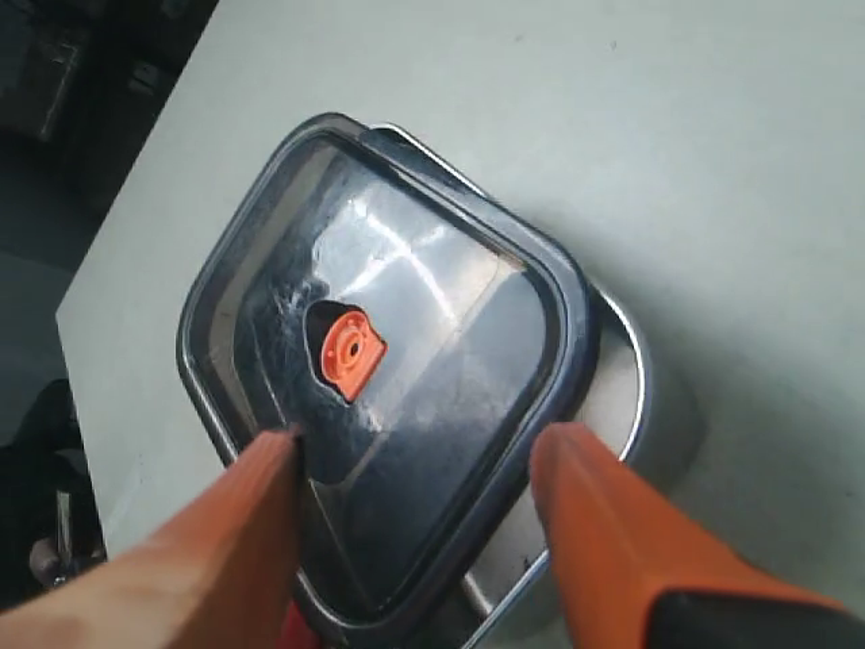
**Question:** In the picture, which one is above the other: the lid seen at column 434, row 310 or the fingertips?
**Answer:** In the picture, the lid seen at column 434, row 310 is above the fingertips.

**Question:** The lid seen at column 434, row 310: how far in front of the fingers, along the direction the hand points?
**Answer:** 4.8 in ahead.

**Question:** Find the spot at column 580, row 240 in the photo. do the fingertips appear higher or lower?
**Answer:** The fingertips are lower in the photo.

